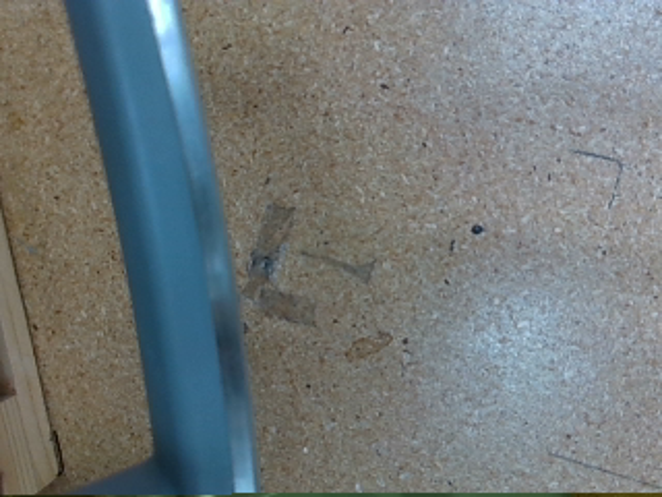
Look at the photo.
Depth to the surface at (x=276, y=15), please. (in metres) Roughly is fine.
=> 0.23 m
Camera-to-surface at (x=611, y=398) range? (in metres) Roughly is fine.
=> 0.22 m
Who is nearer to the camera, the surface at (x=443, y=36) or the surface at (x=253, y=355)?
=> the surface at (x=443, y=36)
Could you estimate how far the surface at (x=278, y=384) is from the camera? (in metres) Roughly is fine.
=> 0.25 m
